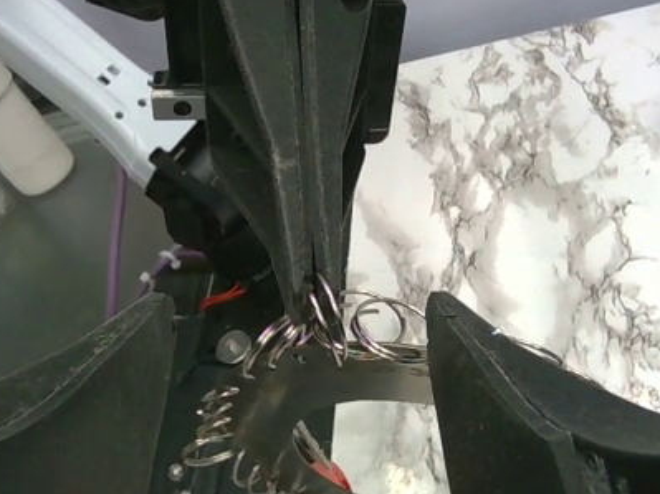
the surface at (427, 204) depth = 55.2 cm
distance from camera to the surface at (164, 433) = 48.8 cm
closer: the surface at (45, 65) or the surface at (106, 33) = The surface at (45, 65)
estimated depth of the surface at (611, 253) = 46.1 cm
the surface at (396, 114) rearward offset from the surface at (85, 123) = 17.9 cm
